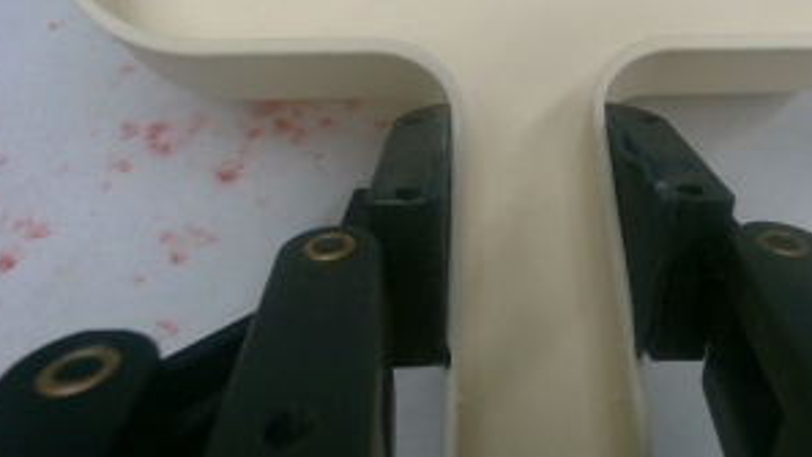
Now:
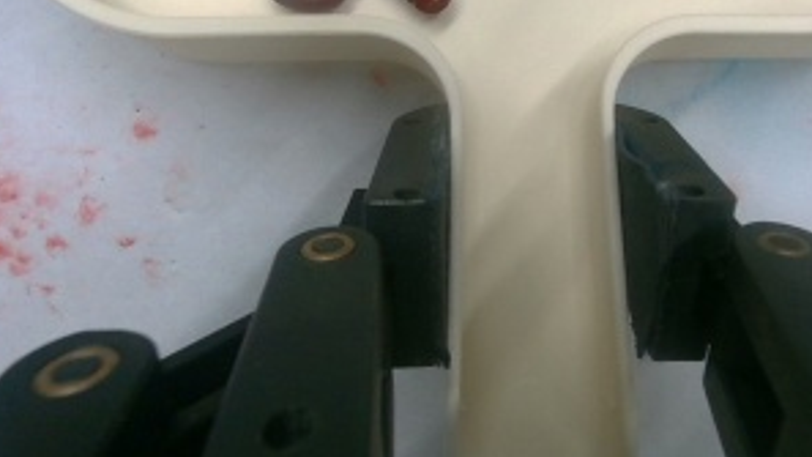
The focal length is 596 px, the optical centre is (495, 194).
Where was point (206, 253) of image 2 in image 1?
hidden
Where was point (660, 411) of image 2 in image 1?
out of view
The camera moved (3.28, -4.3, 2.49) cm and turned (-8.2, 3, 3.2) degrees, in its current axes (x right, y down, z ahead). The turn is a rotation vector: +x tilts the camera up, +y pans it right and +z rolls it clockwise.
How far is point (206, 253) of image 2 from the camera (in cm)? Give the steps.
Same point in image 1: hidden, so can't triangulate
Estimated depth ≈ 10.8 cm
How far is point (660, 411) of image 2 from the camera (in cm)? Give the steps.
Same point in image 1: out of view, so can't triangulate
Estimated depth ≈ 10.3 cm
